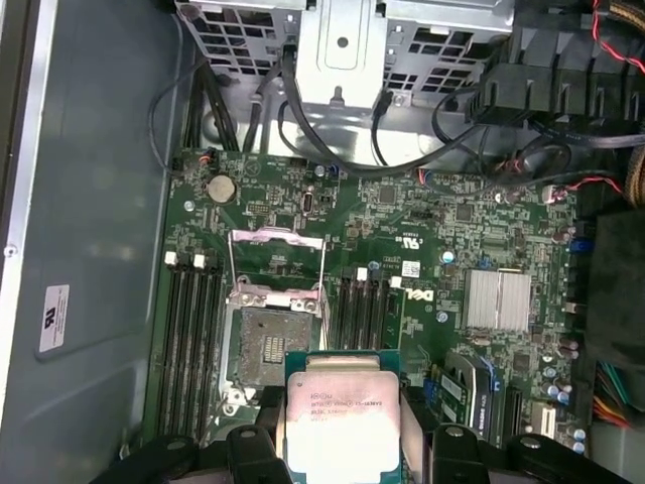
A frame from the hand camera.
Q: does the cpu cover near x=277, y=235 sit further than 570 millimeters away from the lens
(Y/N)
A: N
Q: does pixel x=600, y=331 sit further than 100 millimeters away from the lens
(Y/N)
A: Y
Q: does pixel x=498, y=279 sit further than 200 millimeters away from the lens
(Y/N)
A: Y
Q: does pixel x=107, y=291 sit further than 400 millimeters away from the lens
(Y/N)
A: N
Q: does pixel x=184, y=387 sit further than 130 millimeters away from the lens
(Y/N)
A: Y
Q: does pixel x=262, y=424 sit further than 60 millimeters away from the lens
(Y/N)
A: Y
